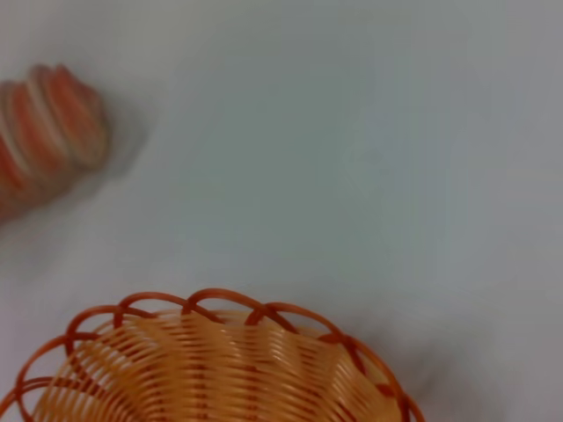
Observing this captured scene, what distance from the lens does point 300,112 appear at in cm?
25.0

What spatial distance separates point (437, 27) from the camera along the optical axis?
0.242m

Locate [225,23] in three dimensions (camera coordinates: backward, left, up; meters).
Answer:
(-0.278, 0.032, 0.098)

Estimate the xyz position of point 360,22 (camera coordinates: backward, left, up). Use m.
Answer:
(-0.254, -0.034, 0.090)

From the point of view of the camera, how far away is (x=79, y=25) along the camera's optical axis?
310 mm

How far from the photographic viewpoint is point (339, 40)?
0.836 feet

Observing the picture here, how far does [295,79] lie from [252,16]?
46 mm

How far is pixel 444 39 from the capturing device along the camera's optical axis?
23.9 cm

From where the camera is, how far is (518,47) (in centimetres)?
22.9

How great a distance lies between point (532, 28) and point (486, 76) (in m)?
0.028

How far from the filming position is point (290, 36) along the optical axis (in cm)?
26.4

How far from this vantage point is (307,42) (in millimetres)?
260

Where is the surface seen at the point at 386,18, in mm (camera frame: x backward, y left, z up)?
(-251, -46, 91)

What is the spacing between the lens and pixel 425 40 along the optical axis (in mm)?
242
